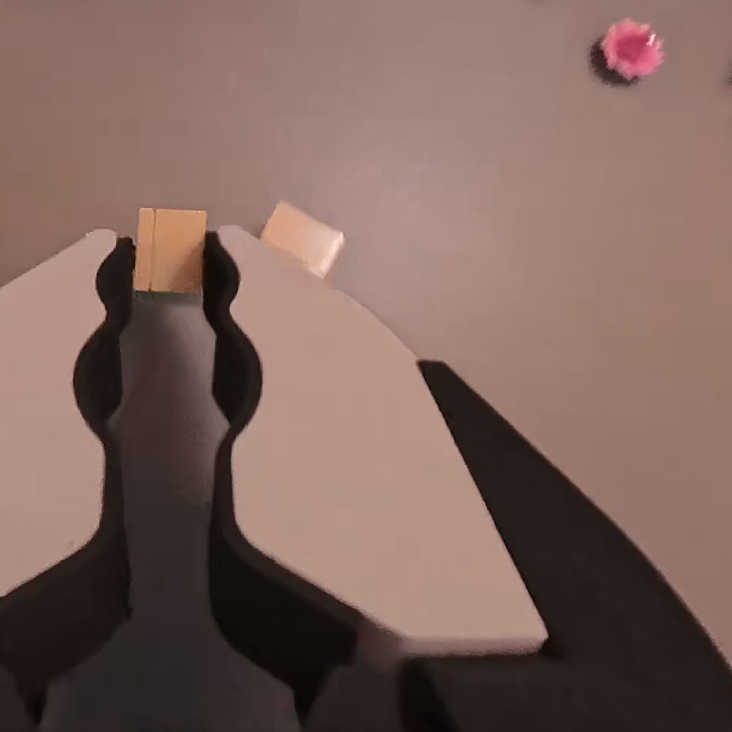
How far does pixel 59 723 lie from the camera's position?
5.61 inches

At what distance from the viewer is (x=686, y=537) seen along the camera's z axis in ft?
0.628

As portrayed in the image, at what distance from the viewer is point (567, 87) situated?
20.4 cm

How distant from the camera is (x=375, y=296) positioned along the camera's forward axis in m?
0.178

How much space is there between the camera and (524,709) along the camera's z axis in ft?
0.220

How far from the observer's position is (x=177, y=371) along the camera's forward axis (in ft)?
0.526

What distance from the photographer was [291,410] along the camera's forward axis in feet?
0.292

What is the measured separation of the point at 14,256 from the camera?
0.152 m

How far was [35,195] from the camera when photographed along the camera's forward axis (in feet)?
0.509
